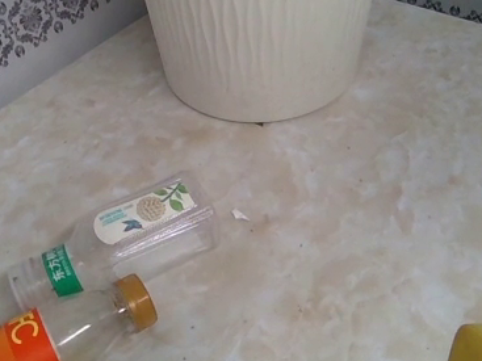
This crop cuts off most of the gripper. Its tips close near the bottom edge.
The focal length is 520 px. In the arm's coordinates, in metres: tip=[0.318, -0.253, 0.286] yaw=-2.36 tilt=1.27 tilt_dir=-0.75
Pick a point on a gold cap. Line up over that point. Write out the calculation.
Gold cap: at (135, 302)
Where the gripper would land: below the picture
Offset right in the picture ≈ -0.064 m
Offset up in the picture ≈ 0.150 m
Picture right, in the arm's axes = (cos(yaw), sin(yaw)) = (cos(-2.36), sin(-2.36)) = (-0.710, -0.704)
Picture up, in the arm's axes = (-sin(yaw), cos(yaw)) = (0.704, -0.710)
Move = offset right × picture right + offset up × picture up = -0.064 × (-0.710, -0.704) + 0.150 × (0.704, -0.710) = (0.151, -0.061) m
New position = tip + move = (0.318, -0.253) + (0.151, -0.061) = (0.469, -0.314) m
Length of the move = √(0.151² + (-0.061)²) = 0.163 m
Lined up to begin with (within 0.02 m)? 0.163 ≥ 0.02, so no
